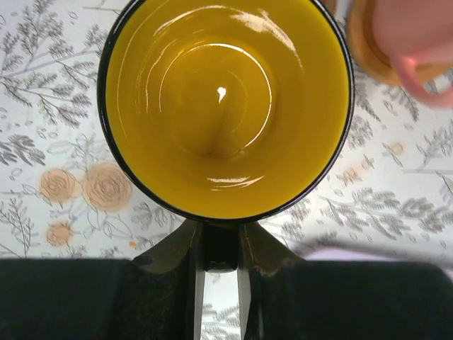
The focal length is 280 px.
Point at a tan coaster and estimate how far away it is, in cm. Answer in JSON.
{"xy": [370, 58], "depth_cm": 20.4}
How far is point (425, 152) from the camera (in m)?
0.214
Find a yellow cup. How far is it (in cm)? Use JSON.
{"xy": [225, 95], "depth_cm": 12.0}
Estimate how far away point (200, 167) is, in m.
0.118
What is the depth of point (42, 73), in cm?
21.3
